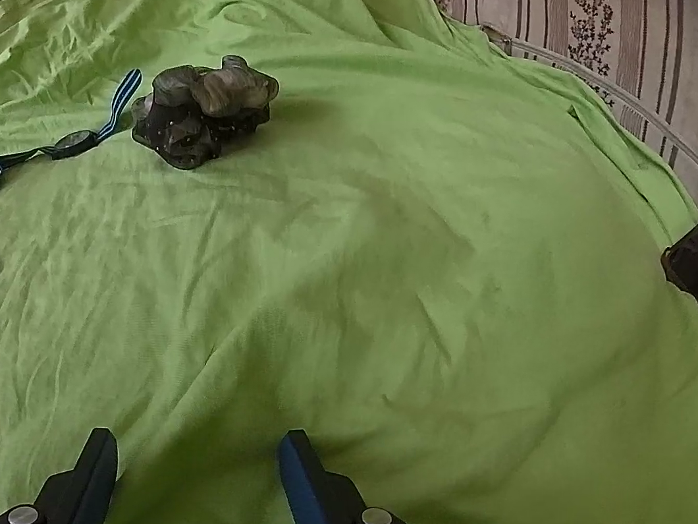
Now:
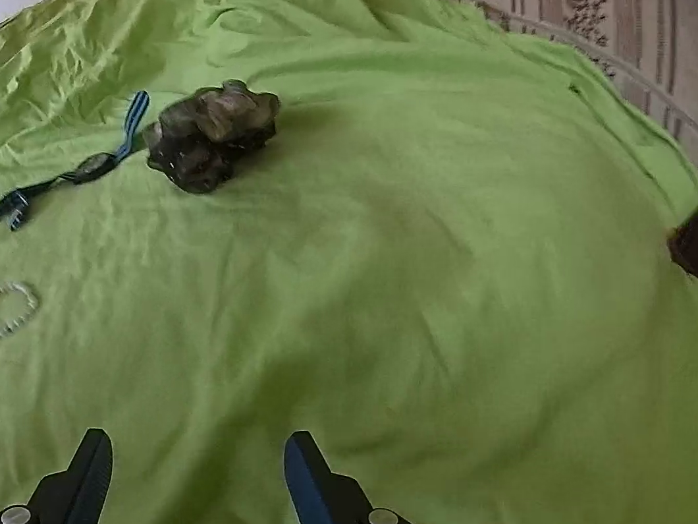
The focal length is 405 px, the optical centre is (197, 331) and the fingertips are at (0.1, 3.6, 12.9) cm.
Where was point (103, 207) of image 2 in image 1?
[79, 181]
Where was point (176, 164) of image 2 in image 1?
[164, 134]
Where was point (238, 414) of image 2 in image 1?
[211, 393]
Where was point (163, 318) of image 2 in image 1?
[132, 288]
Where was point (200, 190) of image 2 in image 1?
[185, 165]
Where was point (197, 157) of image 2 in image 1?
[186, 128]
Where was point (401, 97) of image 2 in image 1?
[401, 99]
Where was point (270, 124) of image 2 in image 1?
[265, 108]
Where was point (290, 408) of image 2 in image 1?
[272, 389]
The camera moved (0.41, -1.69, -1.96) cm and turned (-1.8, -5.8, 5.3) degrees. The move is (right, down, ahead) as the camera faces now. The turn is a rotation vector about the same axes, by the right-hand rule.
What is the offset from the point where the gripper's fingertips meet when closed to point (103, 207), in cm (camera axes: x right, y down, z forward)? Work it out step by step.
Same point in image 1: (79, 181)
Lens distortion: too large to triangulate
Depth by eye ≈ 30.5 cm
Right of the camera ≈ -7.5 cm
Down from the camera ≈ -9.8 cm
Offset = (right, down, depth) − fingertips = (-7.5, -9.8, 30.5) − (0.1, 3.6, 12.9) = (-7.6, -13.4, 17.6) cm
Would closing now pinch that exact spot? no
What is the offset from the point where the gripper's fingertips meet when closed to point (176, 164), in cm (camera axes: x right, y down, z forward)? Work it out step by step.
Same point in image 1: (164, 134)
Lens distortion: too large to triangulate
Depth by eye ≈ 23.1 cm
Right of the camera ≈ -1.3 cm
Down from the camera ≈ -10.1 cm
Offset = (right, down, depth) − fingertips = (-1.3, -10.1, 23.1) − (0.1, 3.6, 12.9) = (-1.4, -13.7, 10.2) cm
Would closing now pinch that exact spot? no
